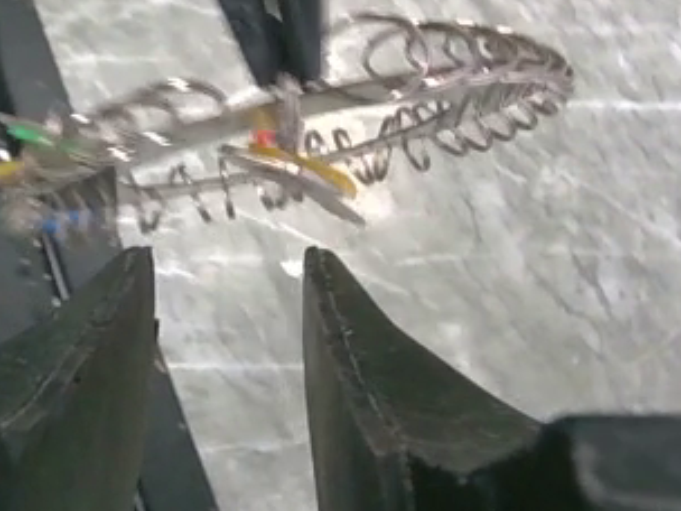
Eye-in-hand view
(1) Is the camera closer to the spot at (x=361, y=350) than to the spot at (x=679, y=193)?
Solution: yes
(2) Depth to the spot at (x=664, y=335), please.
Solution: roughly 42.9 centimetres
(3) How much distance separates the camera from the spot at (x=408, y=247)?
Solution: roughly 42.9 centimetres
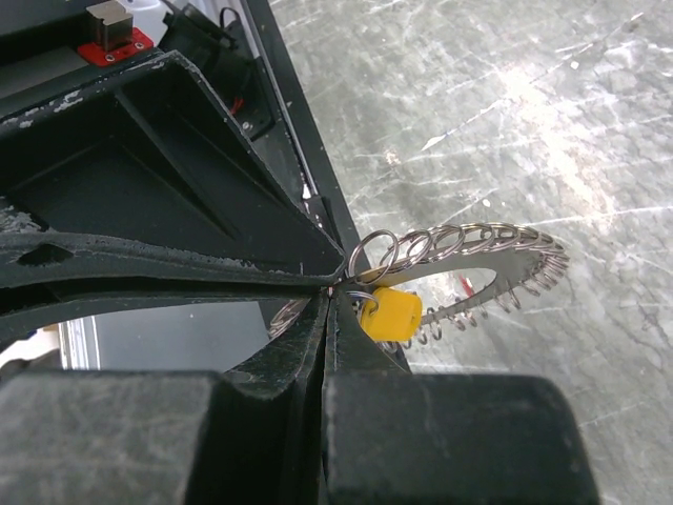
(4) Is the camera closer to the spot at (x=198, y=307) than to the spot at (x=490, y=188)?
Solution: no
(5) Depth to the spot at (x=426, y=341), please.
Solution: roughly 39.3 centimetres
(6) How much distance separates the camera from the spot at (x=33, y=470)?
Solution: roughly 3.0 centimetres
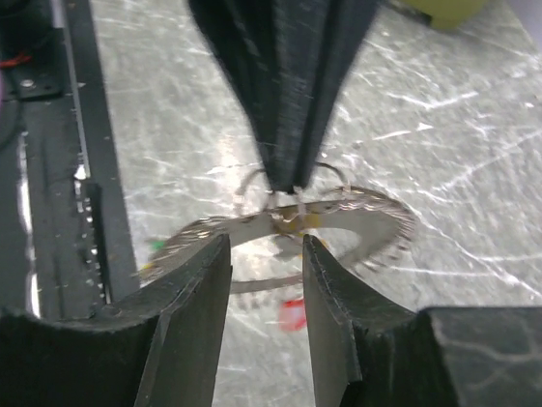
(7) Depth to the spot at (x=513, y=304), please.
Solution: roughly 45.5 centimetres
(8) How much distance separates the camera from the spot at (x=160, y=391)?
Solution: roughly 6.7 centimetres
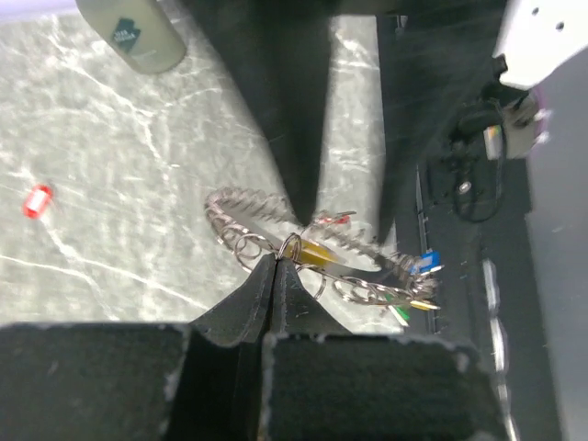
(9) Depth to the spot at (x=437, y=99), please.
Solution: roughly 8.3 centimetres
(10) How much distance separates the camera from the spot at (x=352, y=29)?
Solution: roughly 48.1 centimetres
